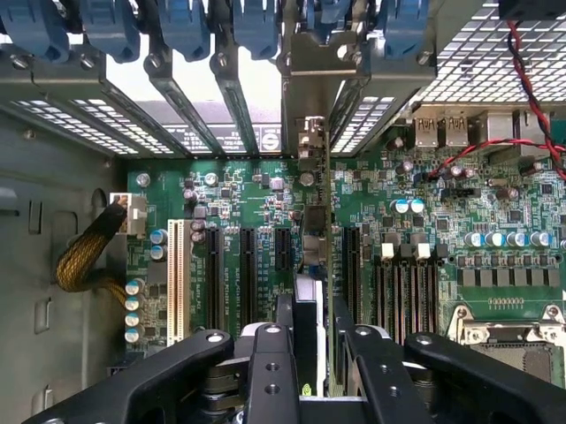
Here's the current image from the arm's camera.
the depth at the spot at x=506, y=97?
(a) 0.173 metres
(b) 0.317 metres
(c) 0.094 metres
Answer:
a
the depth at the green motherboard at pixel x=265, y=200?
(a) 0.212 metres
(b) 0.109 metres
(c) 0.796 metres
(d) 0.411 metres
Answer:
a
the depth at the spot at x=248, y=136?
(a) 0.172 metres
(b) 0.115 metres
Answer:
a
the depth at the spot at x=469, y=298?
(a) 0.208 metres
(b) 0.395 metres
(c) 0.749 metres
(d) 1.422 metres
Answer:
a
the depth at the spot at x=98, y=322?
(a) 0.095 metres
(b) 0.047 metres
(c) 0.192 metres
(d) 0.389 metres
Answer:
c
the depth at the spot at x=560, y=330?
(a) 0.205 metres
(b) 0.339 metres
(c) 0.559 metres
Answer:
a
